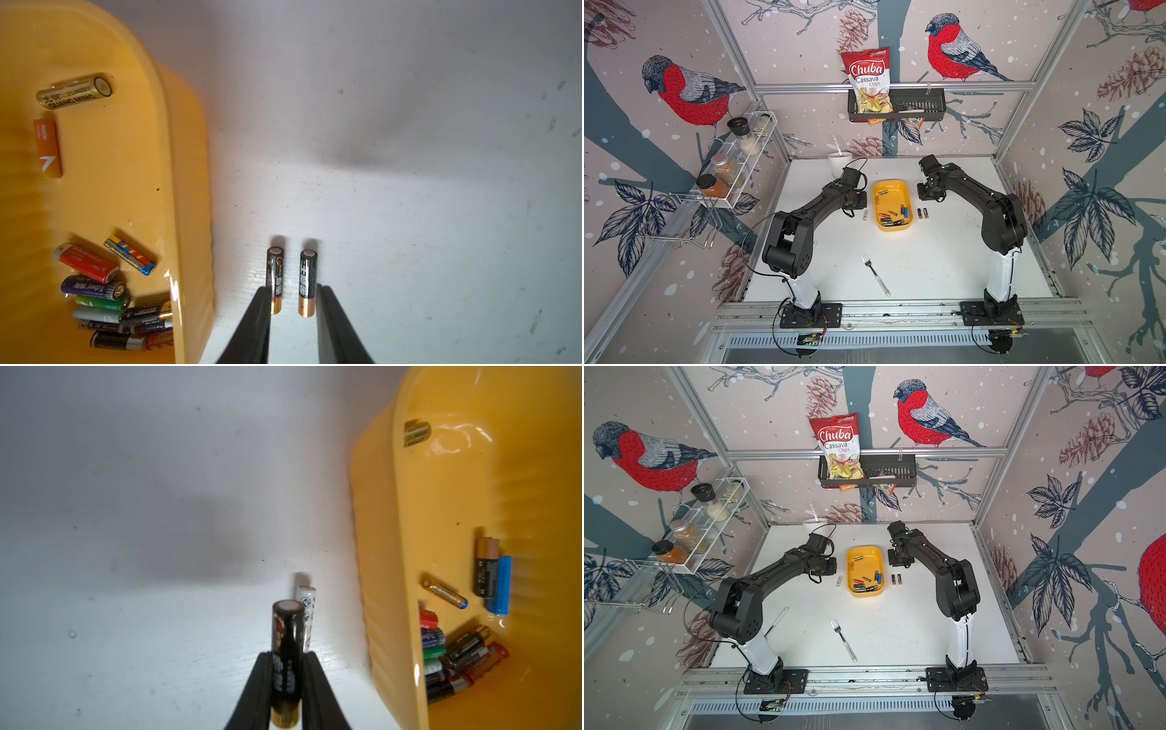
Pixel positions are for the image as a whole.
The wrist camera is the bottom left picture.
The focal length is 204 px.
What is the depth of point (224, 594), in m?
0.144
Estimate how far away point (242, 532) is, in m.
0.144
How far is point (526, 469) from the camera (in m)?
0.162
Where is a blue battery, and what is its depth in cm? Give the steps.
Location: (500, 586)
Endpoints: (497, 615), (501, 556)
Apparent span = sqrt((501 - 497)^2 + (615 - 556)^2) = 59 px
Physical span: about 4.8 cm
Depth = focal length * physical span / apparent span = 204 * 4.8 / 59 = 16.6 cm
